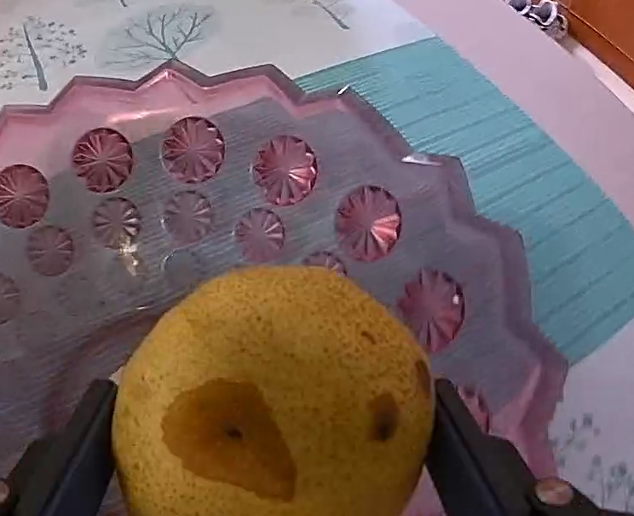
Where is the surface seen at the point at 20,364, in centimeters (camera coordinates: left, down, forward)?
(12.8, 4.8, 19.8)

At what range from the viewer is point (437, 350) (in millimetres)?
170

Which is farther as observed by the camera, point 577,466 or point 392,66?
point 392,66

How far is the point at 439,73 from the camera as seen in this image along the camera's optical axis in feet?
1.04

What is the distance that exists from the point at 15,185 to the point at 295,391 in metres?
0.18

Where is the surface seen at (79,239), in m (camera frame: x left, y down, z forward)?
(0.106, -0.008, 0.217)

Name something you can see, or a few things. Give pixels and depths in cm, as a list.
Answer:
- yellow pear [273, 431]: 8.6 cm
- bowl [184, 166]: 22.1 cm

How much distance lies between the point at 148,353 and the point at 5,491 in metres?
0.04

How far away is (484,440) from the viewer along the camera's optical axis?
0.09m

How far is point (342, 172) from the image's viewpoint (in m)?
0.20

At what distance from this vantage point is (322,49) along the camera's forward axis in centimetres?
33.0

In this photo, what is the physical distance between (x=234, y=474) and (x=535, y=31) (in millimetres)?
389

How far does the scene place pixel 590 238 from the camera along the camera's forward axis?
0.25 meters

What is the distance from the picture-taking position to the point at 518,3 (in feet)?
5.13

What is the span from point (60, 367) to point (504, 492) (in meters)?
0.19

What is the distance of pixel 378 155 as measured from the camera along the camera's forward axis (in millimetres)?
192

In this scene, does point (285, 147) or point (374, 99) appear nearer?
point (285, 147)

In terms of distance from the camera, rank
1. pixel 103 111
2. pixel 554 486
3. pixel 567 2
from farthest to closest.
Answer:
pixel 567 2
pixel 103 111
pixel 554 486
